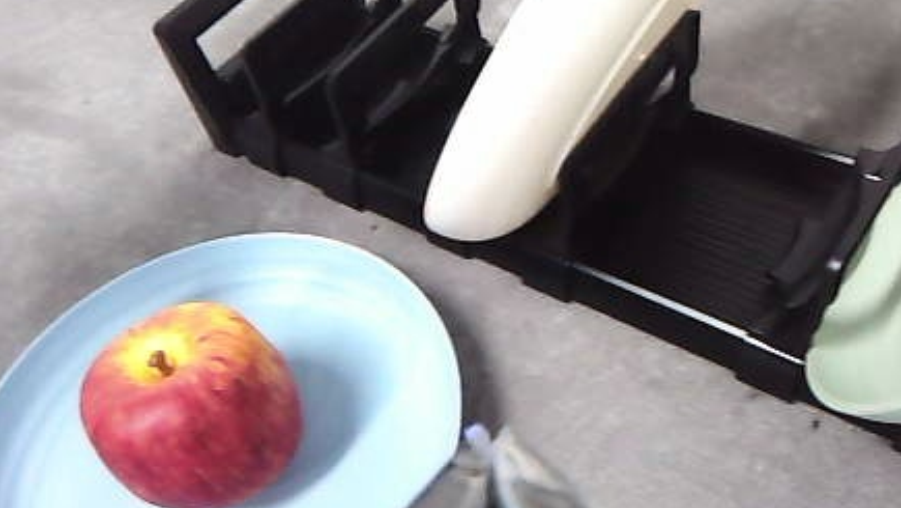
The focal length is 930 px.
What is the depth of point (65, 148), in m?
0.514
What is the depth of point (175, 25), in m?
0.436
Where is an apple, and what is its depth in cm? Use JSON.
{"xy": [189, 399], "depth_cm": 31.1}
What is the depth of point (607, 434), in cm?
35.7
